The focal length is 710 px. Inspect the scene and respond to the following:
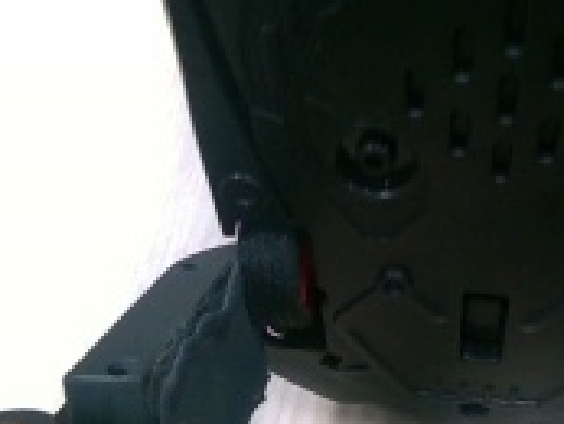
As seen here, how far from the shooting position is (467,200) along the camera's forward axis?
6.9 centimetres

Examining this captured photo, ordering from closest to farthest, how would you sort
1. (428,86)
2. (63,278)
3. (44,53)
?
(428,86) → (63,278) → (44,53)

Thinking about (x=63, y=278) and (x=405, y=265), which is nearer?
(x=405, y=265)

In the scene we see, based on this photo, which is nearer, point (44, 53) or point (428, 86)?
point (428, 86)

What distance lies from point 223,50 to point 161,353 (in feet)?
0.095

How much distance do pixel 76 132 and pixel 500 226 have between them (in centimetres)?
11.2

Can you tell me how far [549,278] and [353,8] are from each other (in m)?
0.036

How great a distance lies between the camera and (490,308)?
78 mm

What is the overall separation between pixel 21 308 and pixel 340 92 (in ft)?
0.327

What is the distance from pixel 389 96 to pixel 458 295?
26 mm

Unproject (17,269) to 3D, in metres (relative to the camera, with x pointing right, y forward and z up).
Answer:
(-0.049, 0.148, -0.011)

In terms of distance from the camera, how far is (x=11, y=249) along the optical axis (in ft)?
0.494

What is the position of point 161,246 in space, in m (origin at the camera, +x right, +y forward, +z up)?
(-0.022, 0.144, -0.007)

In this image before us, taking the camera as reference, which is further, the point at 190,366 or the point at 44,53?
the point at 44,53

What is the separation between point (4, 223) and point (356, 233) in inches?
3.91

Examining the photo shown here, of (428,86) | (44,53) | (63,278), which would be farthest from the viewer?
(44,53)

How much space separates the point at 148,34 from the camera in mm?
168

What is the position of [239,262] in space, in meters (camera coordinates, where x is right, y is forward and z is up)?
(-0.004, 0.085, -0.006)

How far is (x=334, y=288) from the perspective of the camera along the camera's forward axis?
8.3cm

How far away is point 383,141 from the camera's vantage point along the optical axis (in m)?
0.067

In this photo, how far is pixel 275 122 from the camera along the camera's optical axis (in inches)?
2.73

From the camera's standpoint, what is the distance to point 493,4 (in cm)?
5.6

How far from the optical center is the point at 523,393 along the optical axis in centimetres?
8.6
